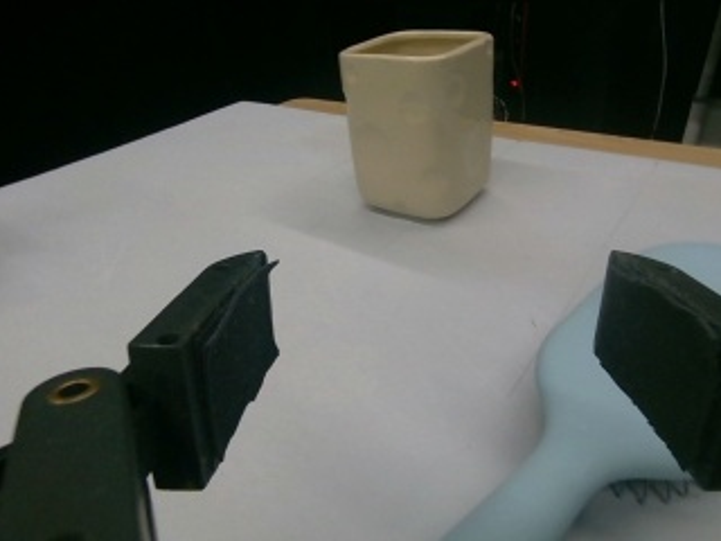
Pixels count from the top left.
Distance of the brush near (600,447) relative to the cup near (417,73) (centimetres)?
Roughly 21.3 cm
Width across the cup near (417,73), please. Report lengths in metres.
Roughly 0.095 m
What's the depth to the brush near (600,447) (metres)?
Roughly 0.147 m
